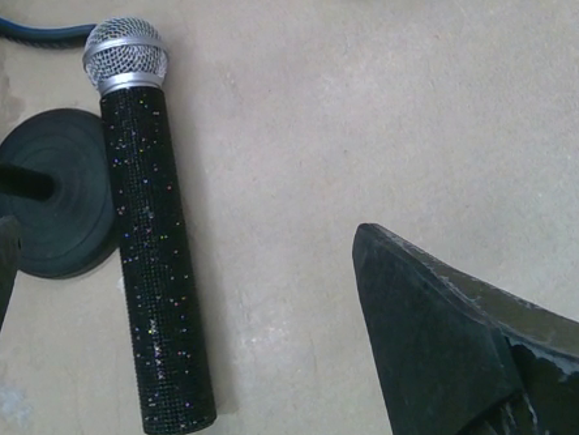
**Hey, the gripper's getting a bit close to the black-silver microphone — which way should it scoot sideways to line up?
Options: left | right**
left

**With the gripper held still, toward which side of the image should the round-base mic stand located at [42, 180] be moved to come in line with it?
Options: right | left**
right

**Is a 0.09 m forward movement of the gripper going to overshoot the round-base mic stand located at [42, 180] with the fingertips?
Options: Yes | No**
No

